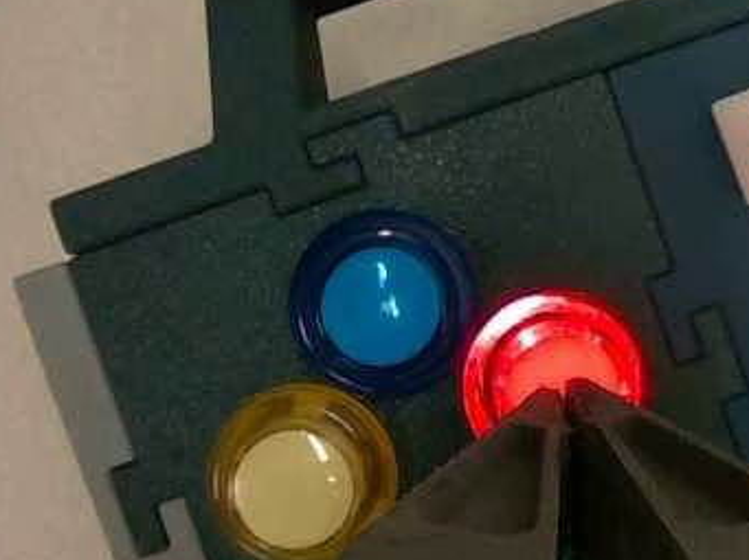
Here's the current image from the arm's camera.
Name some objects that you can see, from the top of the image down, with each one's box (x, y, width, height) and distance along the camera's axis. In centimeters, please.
- blue push button: [321, 246, 120, 121], 15.5 cm
- red push button: [461, 292, 185, 145], 15.7 cm

